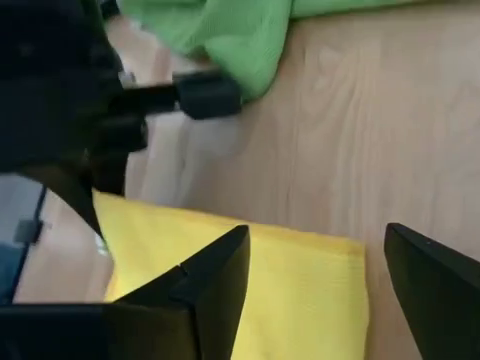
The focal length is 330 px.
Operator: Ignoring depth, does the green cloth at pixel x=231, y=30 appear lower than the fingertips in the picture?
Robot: No.
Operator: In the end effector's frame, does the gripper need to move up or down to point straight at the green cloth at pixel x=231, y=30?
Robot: Go up.
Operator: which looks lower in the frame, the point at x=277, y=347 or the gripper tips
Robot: In the frame, the point at x=277, y=347 appears lower than the gripper tips.
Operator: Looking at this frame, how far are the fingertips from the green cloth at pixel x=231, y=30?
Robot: My estimate: 0.164 m.
